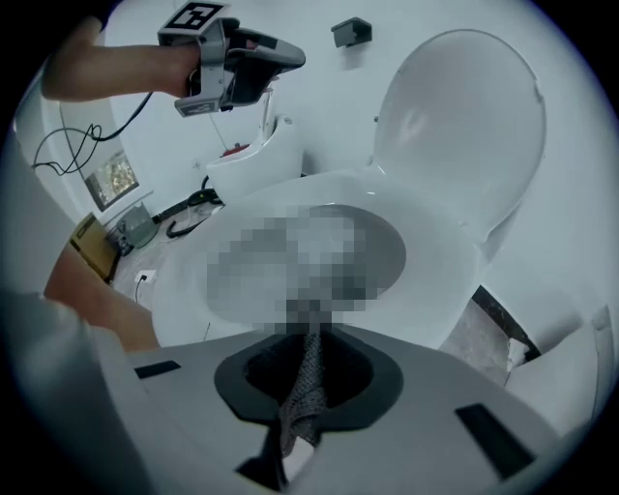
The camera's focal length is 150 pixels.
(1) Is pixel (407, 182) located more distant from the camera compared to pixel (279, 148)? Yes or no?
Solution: no
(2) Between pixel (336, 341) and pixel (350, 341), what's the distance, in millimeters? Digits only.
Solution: 11
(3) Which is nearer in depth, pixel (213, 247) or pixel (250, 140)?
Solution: pixel (213, 247)
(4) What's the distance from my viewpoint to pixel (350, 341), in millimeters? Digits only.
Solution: 72
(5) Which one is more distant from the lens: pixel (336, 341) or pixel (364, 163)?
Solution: pixel (364, 163)
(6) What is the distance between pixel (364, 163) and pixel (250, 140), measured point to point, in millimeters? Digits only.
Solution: 1269
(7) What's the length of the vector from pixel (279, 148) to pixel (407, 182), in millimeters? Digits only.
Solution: 798
